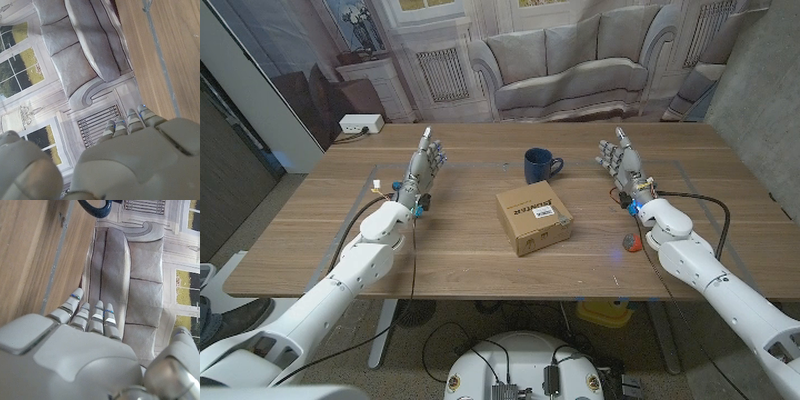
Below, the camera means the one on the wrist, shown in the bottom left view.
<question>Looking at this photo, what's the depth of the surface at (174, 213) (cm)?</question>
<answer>Roughly 54.2 cm.</answer>
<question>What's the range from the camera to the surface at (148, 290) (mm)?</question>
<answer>Roughly 497 mm.</answer>
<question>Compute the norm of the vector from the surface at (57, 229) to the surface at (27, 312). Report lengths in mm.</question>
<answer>Roughly 144 mm in a straight line.</answer>
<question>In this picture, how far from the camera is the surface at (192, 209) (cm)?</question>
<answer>I'd say 54.2 cm.</answer>
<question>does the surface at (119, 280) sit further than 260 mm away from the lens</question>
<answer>yes</answer>
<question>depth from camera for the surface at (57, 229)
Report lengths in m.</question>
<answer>Its depth is about 0.239 m.</answer>
